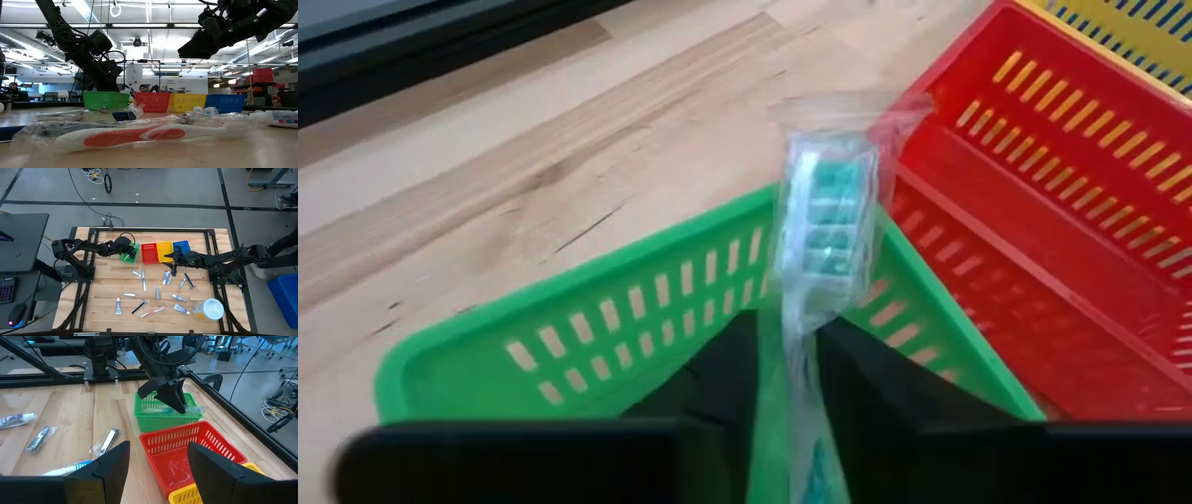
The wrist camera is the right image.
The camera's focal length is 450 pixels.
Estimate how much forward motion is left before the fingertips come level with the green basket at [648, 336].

Around 1.6 cm.

